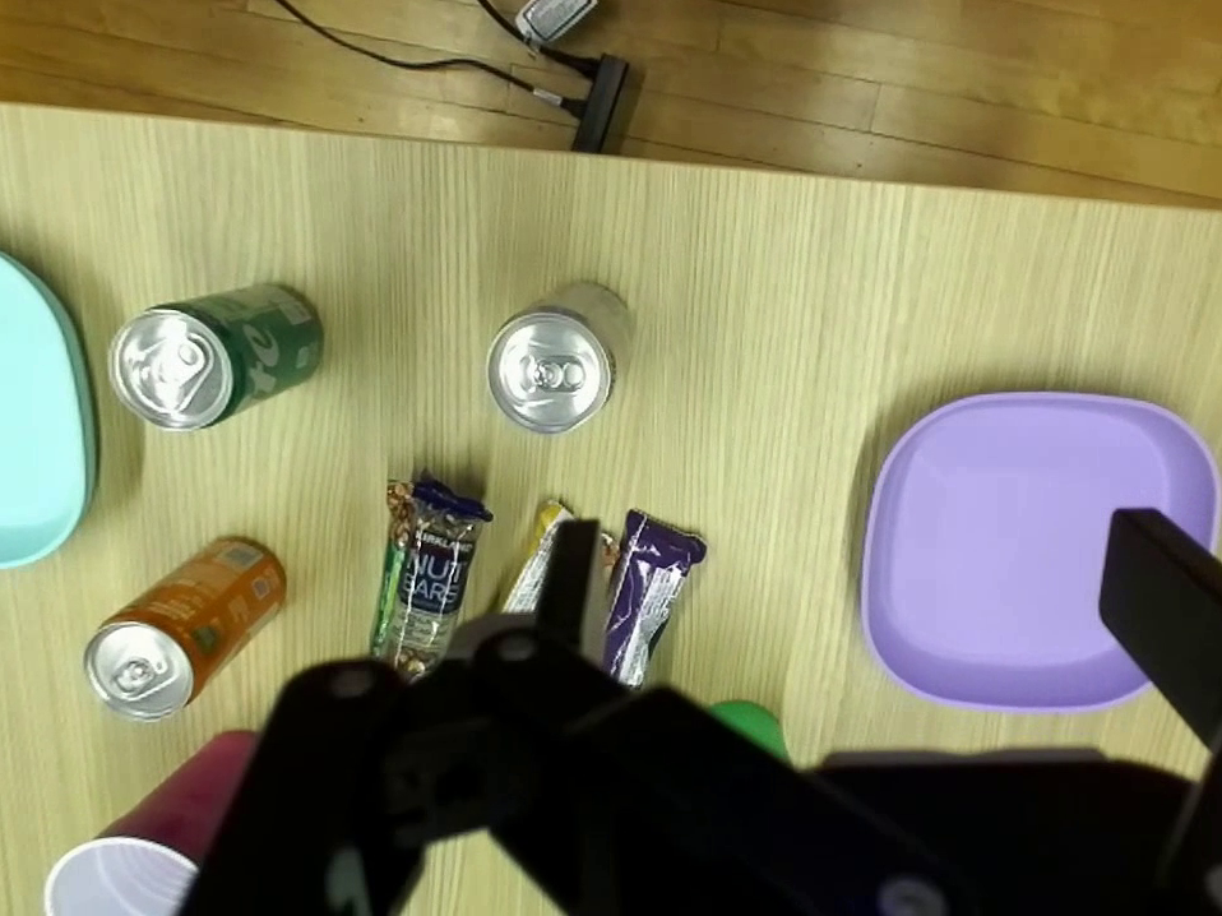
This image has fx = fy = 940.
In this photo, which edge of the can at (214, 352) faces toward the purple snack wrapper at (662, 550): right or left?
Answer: Right
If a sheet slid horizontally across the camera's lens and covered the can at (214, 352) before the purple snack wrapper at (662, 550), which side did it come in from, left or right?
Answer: Left
